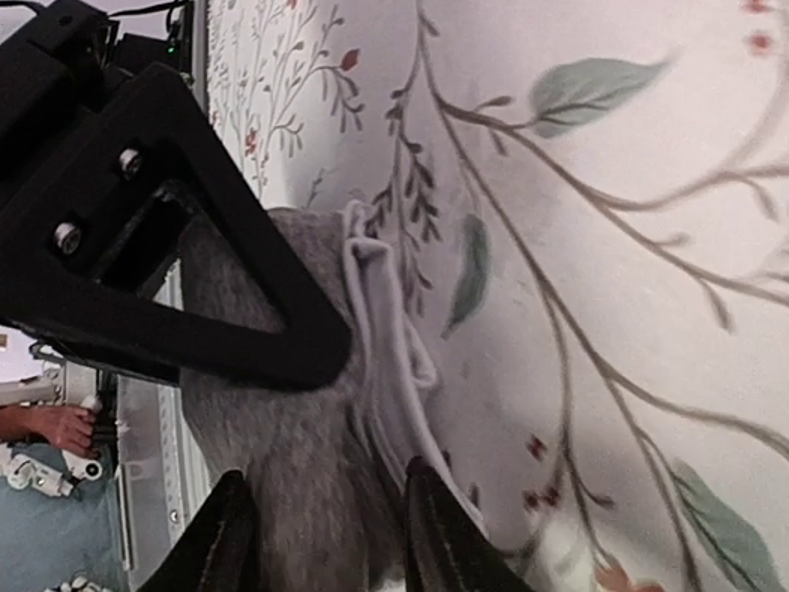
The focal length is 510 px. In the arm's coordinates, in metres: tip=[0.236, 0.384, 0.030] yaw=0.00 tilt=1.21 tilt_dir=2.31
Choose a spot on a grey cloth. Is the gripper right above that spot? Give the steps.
Grey cloth: at (326, 495)
Going straight down, the gripper lands at: (330, 490)
Offset right in the image ≈ 0.002 m
Offset up in the image ≈ -0.001 m
Image right, in the arm's axes = (cos(yaw), sin(yaw)) = (cos(0.00), sin(0.00)) = (1.000, 0.000)
Image up, in the arm's axes = (-sin(yaw), cos(yaw)) = (0.000, 1.000)
Move = offset right * image right + offset up * image up = 0.002 * (1.000, 0.000) + (-0.001) * (0.000, 1.000) = (0.002, -0.001) m
Goal = tip + move = (0.236, 0.384) + (0.002, -0.001) = (0.238, 0.383) m
Length of the move = sqrt(0.002^2 + (-0.001)^2) = 0.002 m
Lined up (within 0.02 m)? 0.002 < 0.02, so yes
